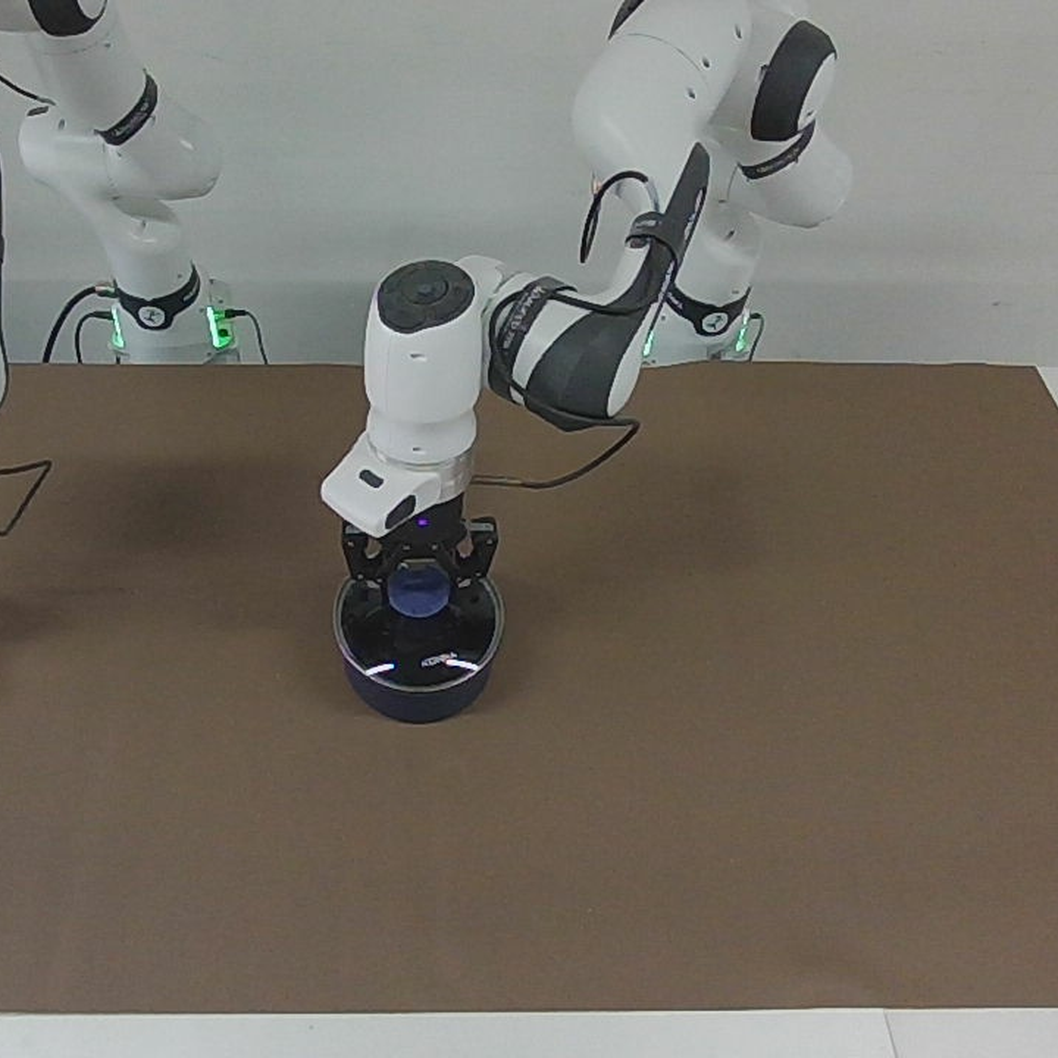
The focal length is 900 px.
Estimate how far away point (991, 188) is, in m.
1.765
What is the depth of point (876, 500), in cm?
110.5
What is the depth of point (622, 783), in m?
0.899
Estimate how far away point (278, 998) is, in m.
0.783
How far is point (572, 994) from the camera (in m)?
0.786
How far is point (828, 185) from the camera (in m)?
1.088
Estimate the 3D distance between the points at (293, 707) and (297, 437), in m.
0.382
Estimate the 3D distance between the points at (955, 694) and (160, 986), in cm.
84.6
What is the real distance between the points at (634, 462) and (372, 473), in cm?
54.1
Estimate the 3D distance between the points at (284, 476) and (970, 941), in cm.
85.5
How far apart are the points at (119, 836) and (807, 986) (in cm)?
63.7
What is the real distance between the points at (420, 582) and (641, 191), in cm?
40.1
